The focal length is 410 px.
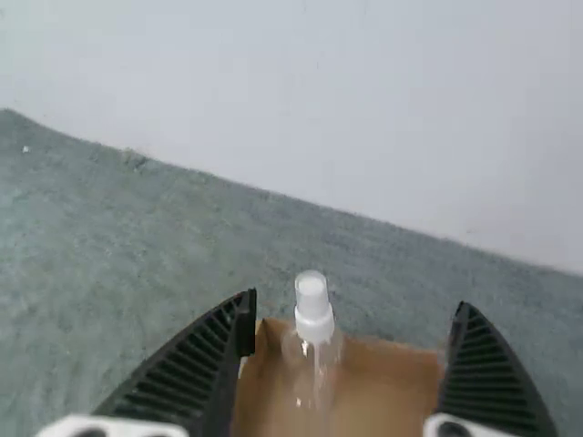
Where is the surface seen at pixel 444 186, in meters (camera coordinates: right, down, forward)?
(0.179, -0.041, 0.512)

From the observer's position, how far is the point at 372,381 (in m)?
0.369

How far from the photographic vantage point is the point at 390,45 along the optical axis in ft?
1.376

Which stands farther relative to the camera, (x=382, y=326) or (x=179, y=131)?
(x=179, y=131)

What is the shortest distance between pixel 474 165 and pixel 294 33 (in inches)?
9.88

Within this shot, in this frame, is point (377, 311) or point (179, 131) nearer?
point (377, 311)

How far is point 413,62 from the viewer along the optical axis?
0.425 meters

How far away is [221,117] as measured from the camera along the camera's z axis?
0.574 meters

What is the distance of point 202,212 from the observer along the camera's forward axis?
559mm

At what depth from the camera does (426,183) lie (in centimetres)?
51.9

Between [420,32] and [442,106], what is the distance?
0.277 feet

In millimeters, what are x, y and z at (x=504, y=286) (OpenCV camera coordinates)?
(235, 77, 475)

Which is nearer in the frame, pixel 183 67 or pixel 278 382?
pixel 278 382

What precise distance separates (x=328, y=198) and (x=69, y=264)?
34.1cm

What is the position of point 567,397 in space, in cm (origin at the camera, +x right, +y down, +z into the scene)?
(24.8, 16.5, 38.1)

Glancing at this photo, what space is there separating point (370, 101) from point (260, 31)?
5.79 inches

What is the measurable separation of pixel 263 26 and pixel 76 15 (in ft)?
0.890

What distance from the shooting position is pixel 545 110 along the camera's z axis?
404 mm

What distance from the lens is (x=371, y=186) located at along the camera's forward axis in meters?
0.557

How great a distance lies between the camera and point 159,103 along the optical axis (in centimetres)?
59.6

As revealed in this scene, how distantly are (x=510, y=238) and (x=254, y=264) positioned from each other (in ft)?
1.056
